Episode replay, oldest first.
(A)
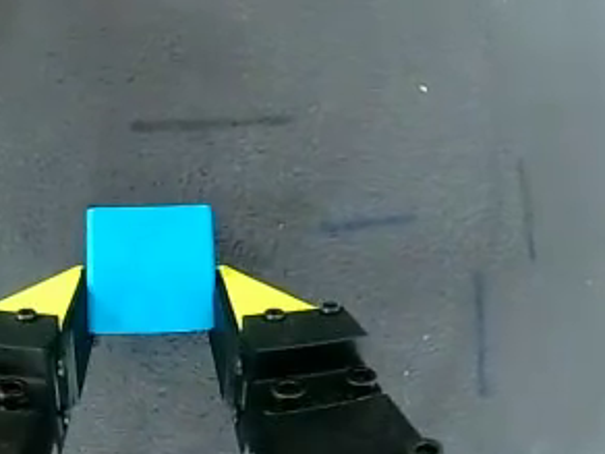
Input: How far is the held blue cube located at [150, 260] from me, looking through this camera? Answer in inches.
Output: 3.9
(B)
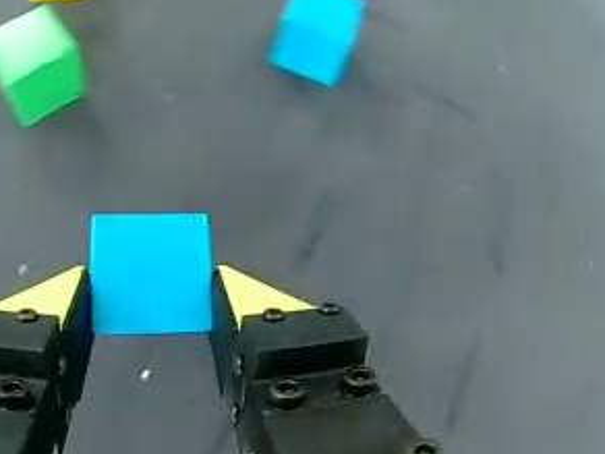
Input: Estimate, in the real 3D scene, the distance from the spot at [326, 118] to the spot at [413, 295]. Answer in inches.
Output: 3.2
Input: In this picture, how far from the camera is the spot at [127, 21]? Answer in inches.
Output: 6.9
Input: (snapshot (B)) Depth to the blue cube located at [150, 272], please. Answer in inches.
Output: 4.2
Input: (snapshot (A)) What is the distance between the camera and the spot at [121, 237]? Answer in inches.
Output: 3.8
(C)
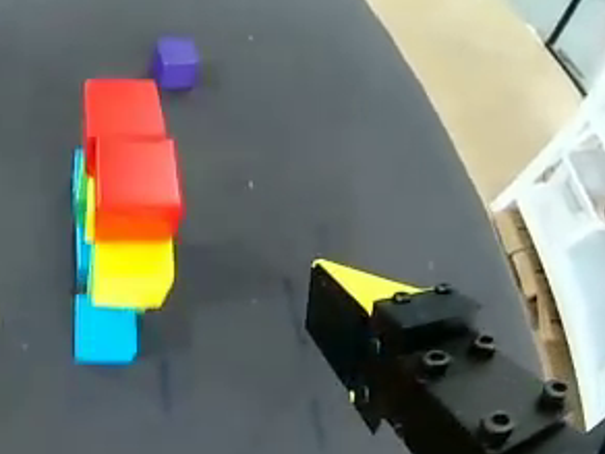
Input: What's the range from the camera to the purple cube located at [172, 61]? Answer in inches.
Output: 11.9
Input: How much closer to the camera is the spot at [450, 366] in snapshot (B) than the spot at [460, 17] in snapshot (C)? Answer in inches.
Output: 93.8
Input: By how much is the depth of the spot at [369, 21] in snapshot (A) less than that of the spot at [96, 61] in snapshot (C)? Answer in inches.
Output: 6.0
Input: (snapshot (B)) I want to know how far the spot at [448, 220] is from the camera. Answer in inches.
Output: 7.2
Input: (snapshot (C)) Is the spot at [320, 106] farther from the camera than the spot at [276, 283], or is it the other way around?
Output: spot at [320, 106]
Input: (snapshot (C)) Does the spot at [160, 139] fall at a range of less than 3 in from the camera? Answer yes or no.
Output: no
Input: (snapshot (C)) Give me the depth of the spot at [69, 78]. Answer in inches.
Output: 11.5
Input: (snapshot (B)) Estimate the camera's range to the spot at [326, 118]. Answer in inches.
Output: 7.2
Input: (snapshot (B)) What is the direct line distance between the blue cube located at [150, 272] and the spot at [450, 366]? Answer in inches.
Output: 4.8
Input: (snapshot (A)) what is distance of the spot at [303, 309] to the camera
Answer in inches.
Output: 3.5
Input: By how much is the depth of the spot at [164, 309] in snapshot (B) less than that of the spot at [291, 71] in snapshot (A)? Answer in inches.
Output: 1.5
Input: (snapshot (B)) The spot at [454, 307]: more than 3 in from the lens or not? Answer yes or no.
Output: yes
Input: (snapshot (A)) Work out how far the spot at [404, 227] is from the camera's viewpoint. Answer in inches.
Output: 5.8
